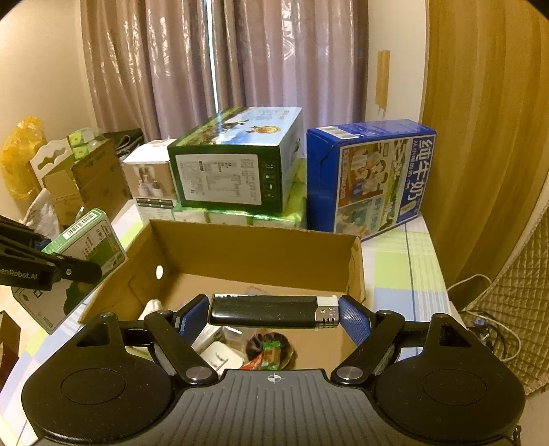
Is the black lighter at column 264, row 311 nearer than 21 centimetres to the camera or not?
yes
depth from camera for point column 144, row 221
About 57.6 centimetres from the camera.
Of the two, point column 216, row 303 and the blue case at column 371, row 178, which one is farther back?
The blue case at column 371, row 178 is more distant.
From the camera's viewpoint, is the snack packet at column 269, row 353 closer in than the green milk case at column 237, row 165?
yes
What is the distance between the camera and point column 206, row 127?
Around 45.7 centimetres.
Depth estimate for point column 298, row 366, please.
I'd estimate 33.0 centimetres.
